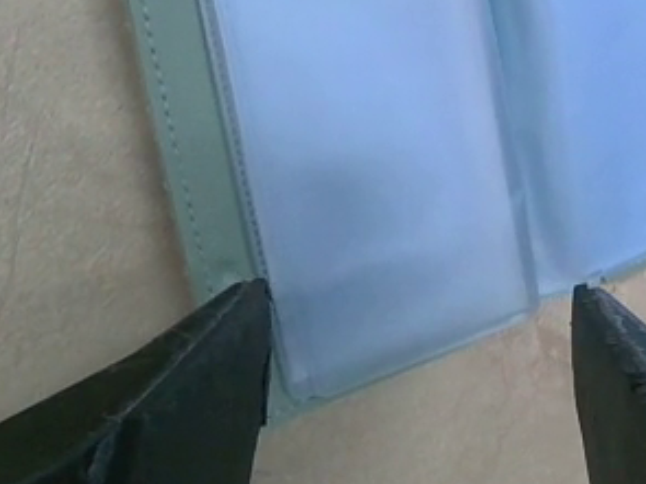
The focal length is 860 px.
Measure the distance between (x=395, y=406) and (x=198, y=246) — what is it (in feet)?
0.219

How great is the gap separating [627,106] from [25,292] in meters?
0.136

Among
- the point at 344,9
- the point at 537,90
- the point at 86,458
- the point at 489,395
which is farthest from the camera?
the point at 489,395

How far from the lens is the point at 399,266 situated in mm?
183

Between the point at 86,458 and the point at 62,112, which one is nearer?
the point at 86,458

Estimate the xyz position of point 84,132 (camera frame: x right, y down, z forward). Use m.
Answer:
(-0.045, -0.021, 0.170)

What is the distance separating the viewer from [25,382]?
179mm

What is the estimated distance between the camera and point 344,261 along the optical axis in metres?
0.179

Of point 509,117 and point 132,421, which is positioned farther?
point 509,117

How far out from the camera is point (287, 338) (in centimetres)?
17.7

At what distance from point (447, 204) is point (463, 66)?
30mm

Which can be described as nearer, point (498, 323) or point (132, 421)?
point (132, 421)

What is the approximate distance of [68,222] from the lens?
0.570 ft

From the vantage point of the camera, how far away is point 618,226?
20.3 cm

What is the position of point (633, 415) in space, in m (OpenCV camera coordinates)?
(0.035, 0.020, 0.094)

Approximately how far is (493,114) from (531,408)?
8.2 centimetres

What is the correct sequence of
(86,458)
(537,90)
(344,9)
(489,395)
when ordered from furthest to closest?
(489,395)
(537,90)
(344,9)
(86,458)

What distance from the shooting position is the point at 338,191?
0.175 meters

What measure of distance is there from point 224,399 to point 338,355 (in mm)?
62

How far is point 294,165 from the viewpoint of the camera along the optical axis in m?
0.170

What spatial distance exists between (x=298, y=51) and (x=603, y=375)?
8.7 centimetres

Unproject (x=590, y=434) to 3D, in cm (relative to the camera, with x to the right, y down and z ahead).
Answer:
(3.9, 2.8, 12.4)

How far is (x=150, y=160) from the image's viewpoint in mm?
176
